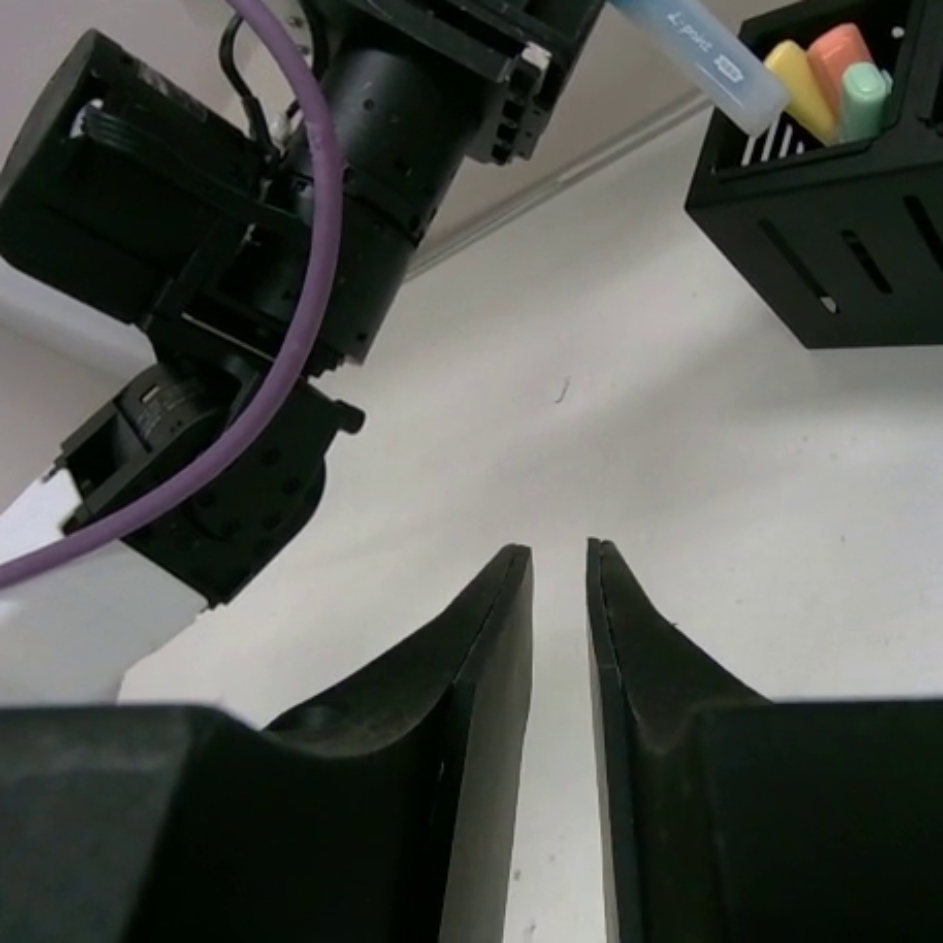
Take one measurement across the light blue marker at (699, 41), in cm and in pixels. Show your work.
Actual size ≈ 2.2 cm
Edge pixels: (677, 64), (719, 21)
Size in pixels = √((719 − 677)² + (64 − 21)²) = 60 px
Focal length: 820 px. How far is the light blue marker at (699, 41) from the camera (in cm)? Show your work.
Distance = focal length × actual size ÷ size in pixels = 820 × 2.2 ÷ 60 = 30.1 cm
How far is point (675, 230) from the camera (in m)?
0.551
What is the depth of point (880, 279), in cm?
36.2
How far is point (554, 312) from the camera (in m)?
0.597
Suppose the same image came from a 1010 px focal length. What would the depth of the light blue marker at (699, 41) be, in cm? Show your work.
Distance = focal length × actual size ÷ size in pixels = 1010 × 2.2 ÷ 60 = 37.0 cm
